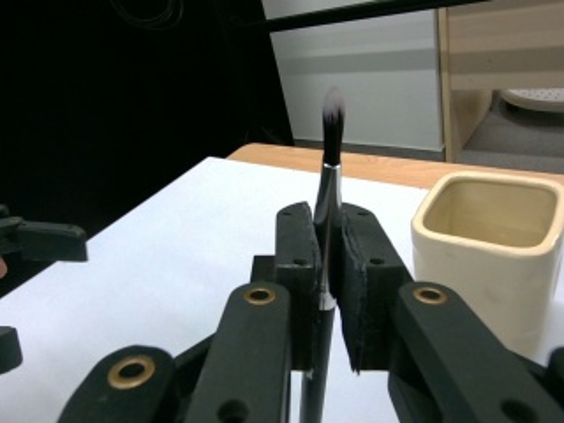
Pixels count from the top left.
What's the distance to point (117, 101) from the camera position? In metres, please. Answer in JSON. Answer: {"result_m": 1.35}
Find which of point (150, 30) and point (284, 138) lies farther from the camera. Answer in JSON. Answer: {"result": "point (284, 138)"}
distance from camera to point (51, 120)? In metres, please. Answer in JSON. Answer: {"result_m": 1.20}
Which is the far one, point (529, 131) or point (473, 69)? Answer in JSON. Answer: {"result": "point (529, 131)"}
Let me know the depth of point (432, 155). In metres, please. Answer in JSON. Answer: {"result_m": 1.59}
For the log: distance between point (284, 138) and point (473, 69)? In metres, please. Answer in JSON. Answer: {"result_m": 0.79}
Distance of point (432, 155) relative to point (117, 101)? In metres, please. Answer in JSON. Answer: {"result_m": 1.24}
